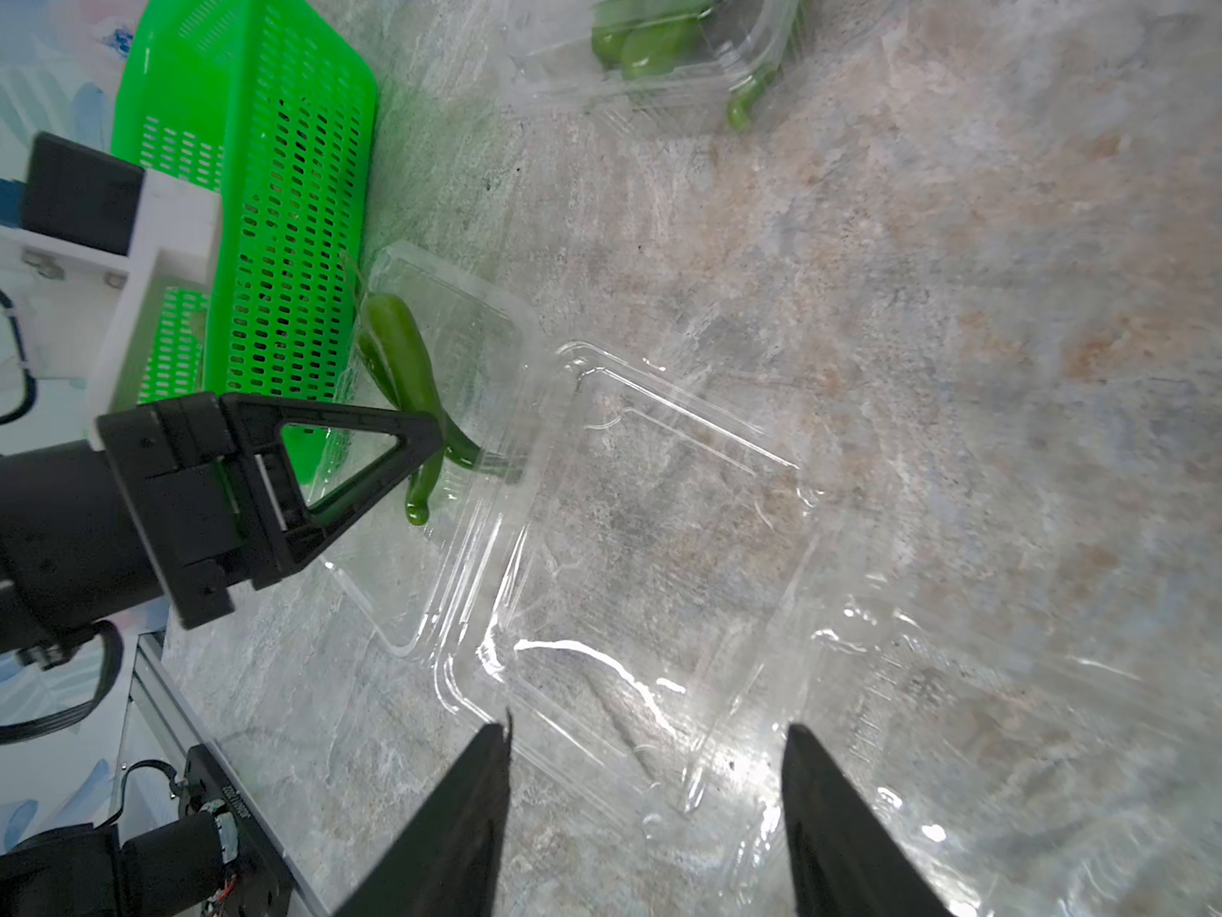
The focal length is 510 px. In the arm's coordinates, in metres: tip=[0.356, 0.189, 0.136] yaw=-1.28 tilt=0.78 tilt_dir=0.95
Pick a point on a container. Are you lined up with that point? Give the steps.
Container: at (591, 590)
Where the gripper would land if lowered straight down: (821, 636)
Error right in the picture: about -0.114 m
Error up in the picture: about 0.009 m
Picture right, in the arm's axes = (cos(yaw), sin(yaw)) = (cos(-1.28), sin(-1.28)) = (0.287, -0.958)
Picture up, in the arm's axes = (-sin(yaw), cos(yaw)) = (0.958, 0.287)
Move = error right * picture right + error up * picture up = -0.114 * (0.287, -0.958) + 0.009 * (0.958, 0.287) = (-0.024, 0.112) m
New position = tip + move = (0.356, 0.189) + (-0.024, 0.112) = (0.332, 0.301) m
Distance to move = sqrt((-0.024)^2 + 0.112^2) = 0.115 m
Lined up (within 0.02 m)? 0.115 >= 0.02, so no
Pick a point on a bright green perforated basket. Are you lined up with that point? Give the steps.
Bright green perforated basket: at (245, 103)
Where the gripper would land if lowered straight down: (821, 636)
Error right in the picture: about -0.298 m
Error up in the picture: about 0.266 m
Picture right, in the arm's axes = (cos(yaw), sin(yaw)) = (cos(-1.28), sin(-1.28)) = (0.287, -0.958)
Picture up, in the arm's axes = (-sin(yaw), cos(yaw)) = (0.958, 0.287)
Move = error right * picture right + error up * picture up = -0.298 * (0.287, -0.958) + 0.266 * (0.958, 0.287) = (0.169, 0.362) m
New position = tip + move = (0.356, 0.189) + (0.169, 0.362) = (0.525, 0.551) m
Distance to move = sqrt(0.169^2 + 0.362^2) = 0.400 m
Lined up (within 0.02 m)? 0.400 >= 0.02, so no
